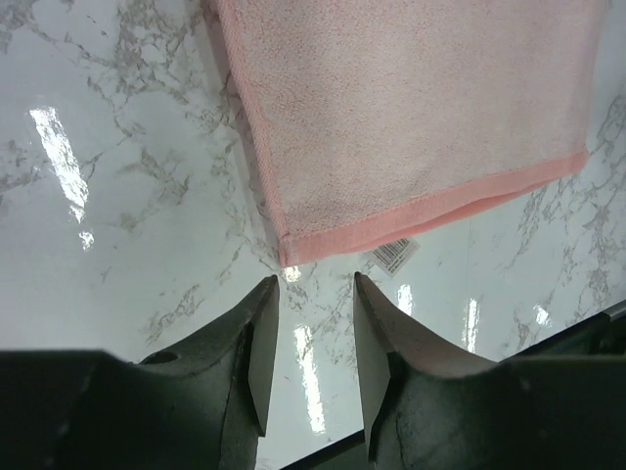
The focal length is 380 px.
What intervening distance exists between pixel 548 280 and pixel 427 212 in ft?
0.57

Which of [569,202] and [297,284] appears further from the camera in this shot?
[569,202]

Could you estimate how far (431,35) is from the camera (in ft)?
0.68

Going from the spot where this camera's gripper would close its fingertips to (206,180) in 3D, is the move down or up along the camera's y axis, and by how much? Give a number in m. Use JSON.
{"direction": "up", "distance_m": 0.046}

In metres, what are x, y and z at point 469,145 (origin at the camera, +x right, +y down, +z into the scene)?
(0.095, -0.057, 0.240)

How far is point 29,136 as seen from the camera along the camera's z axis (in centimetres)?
15.0

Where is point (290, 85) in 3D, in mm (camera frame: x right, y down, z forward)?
(-13, -73, 184)

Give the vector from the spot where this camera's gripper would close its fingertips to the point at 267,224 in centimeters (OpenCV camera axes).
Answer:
(-2.6, -2.5, 5.6)

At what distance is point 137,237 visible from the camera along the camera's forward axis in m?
0.18

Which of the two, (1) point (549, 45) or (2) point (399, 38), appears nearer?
(2) point (399, 38)

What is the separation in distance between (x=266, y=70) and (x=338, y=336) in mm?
167

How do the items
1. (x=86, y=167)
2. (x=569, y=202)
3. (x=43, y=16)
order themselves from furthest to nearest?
(x=569, y=202), (x=86, y=167), (x=43, y=16)

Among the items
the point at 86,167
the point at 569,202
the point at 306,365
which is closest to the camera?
the point at 86,167

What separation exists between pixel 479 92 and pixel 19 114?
23.4cm

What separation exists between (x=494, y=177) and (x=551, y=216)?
87 millimetres

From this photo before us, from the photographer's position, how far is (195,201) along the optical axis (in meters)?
0.19

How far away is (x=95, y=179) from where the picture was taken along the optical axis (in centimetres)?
16.5

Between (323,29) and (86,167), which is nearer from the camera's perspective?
(86,167)

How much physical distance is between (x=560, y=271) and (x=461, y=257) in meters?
0.13

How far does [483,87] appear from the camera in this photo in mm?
232

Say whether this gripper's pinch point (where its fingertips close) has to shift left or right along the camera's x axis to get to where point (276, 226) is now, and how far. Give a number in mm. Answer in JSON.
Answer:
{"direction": "left", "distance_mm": 20}

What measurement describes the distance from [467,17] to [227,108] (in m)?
0.14

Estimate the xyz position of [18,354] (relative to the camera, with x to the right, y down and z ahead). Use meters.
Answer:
(-0.028, 0.011, 0.035)

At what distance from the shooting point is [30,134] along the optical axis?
0.15 m

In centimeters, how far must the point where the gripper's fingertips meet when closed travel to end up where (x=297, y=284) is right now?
7.9

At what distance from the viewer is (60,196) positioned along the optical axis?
16.1 cm

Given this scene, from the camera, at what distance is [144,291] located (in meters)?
0.19
